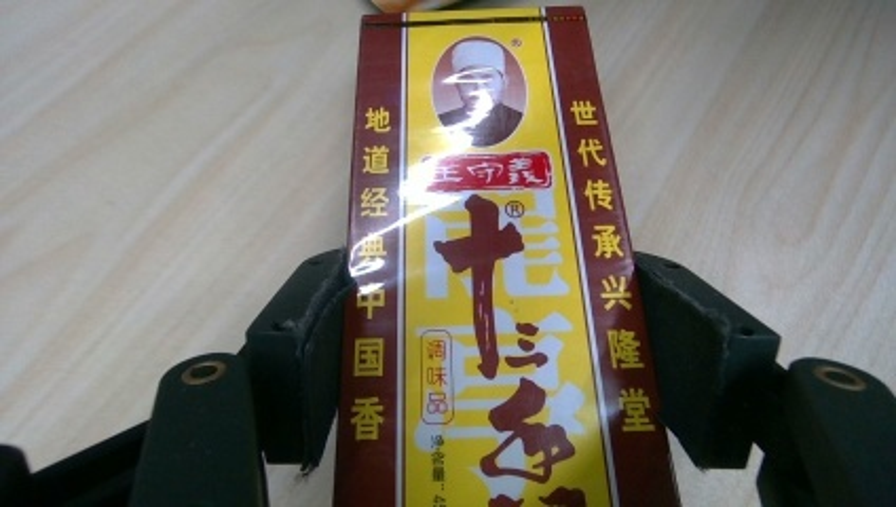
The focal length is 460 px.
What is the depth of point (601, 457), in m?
0.08
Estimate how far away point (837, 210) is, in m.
0.12
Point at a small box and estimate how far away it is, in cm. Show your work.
Pixel: (499, 408)
Opposite edges: (351, 257), (632, 257)
Apparent size = 632 − 351 = 281 px
True size ≈ 5.2 cm
Distance = focal length × true size ÷ apparent size = 460 × 5.2 ÷ 281 = 8.5 cm
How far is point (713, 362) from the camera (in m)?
0.06
